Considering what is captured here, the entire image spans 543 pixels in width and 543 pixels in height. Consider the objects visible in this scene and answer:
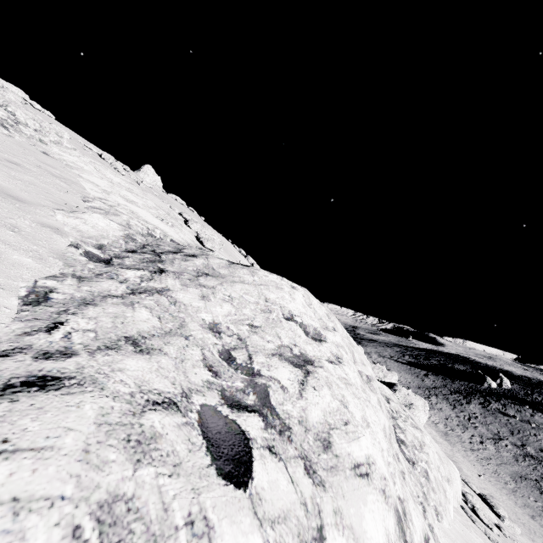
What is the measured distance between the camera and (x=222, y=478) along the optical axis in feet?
8.69

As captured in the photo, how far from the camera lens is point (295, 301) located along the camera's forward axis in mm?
6957

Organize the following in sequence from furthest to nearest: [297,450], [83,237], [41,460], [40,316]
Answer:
[83,237] > [297,450] > [40,316] > [41,460]

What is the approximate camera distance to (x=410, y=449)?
27.6 feet

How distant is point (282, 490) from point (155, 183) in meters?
37.2

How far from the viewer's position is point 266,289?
262 inches

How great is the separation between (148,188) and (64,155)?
886cm

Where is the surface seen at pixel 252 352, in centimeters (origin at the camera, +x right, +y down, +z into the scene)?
(-34, 144, 483)

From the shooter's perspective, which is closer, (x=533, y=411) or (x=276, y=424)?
(x=276, y=424)

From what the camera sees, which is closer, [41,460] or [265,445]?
[41,460]

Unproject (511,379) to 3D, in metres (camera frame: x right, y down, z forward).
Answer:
(50.24, 22.67, 56.91)

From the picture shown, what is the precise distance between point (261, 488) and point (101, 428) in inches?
70.5

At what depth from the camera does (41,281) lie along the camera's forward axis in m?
3.95

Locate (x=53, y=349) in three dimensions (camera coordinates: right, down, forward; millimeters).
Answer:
(-2328, 830, 2904)

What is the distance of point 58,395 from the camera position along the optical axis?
94.4 inches

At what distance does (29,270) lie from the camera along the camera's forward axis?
13.3 ft

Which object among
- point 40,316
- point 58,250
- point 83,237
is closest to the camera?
point 40,316

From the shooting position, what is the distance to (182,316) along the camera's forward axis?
15.4 feet

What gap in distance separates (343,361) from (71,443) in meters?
5.35

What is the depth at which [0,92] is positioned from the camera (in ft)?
44.4

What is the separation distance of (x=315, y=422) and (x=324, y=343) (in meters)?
2.38

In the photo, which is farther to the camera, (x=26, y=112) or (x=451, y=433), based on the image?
(x=451, y=433)

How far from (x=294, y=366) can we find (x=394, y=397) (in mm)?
10131
